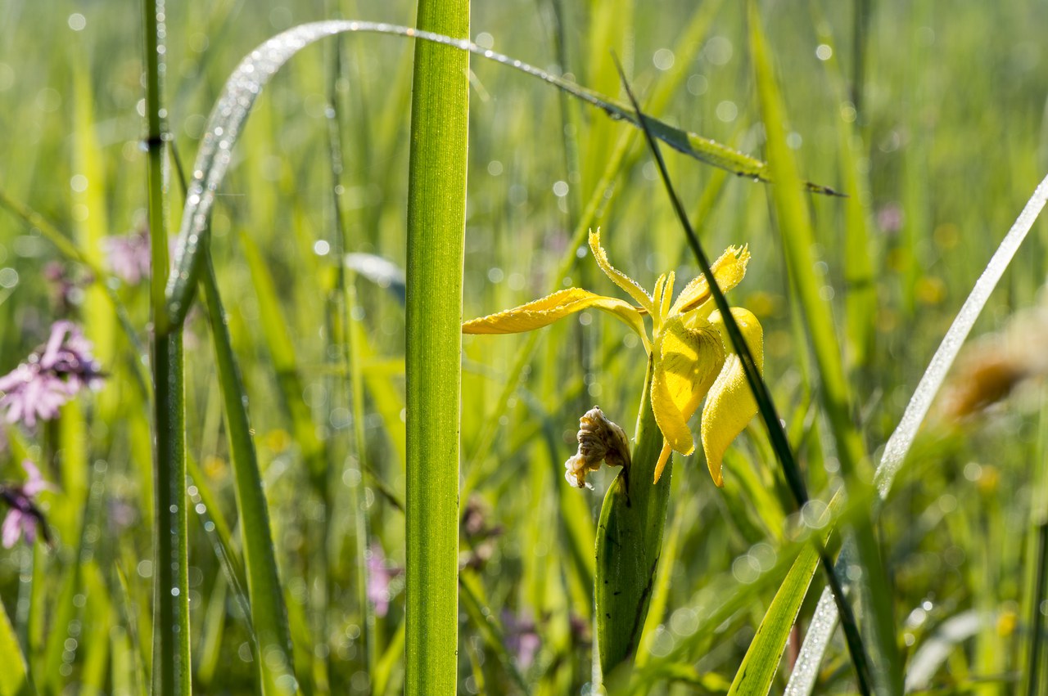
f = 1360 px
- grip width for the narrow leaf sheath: 0.020 m
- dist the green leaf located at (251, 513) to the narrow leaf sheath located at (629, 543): 0.117 m
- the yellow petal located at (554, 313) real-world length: 0.052 m
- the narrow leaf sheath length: 0.098 m
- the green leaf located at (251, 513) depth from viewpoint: 0.417 m
